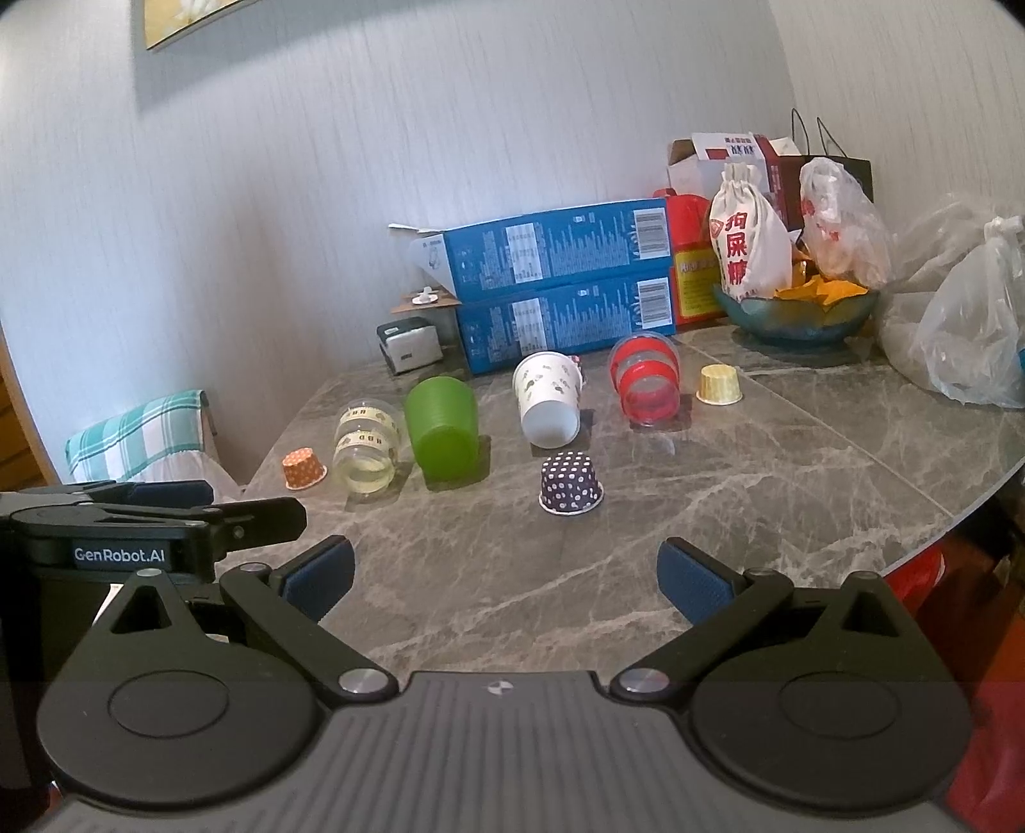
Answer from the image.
If this photo were rotated 90 degrees counterclockwise, would the white cup at 551,399 be above or below the yellow cup at 720,385? Format: JSON Answer: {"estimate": "below"}
If a robot asked for the rightmost of the orange cup at 304,468 and the white cup at 551,399 picked the orange cup at 304,468, did it make a mistake? Format: JSON Answer: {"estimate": "yes"}
To centre the yellow cup at 720,385 in a zoomed-in view, which direction should the view window pan, left or right? Format: JSON Answer: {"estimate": "right"}
If you push the orange cup at 304,468 toward the centre of the photo, on which side of it are you, left or right? Format: JSON Answer: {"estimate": "left"}
